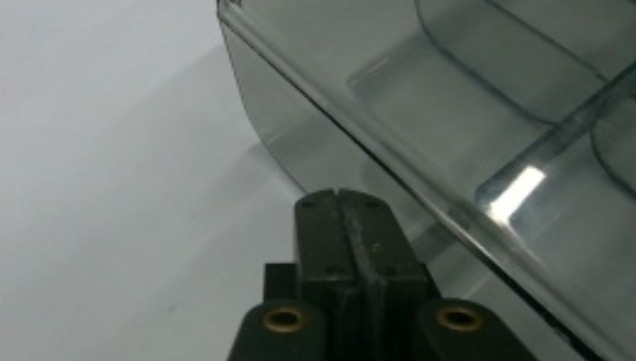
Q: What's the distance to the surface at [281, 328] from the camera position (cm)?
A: About 6.8cm from the camera.
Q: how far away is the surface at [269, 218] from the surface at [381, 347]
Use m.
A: roughly 0.069m
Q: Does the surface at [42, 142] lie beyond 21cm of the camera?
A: No
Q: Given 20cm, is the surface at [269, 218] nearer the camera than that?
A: Yes
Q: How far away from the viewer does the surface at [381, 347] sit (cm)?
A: Its depth is about 7.6cm.
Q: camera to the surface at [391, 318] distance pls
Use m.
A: The surface at [391, 318] sits about 0.076m away.
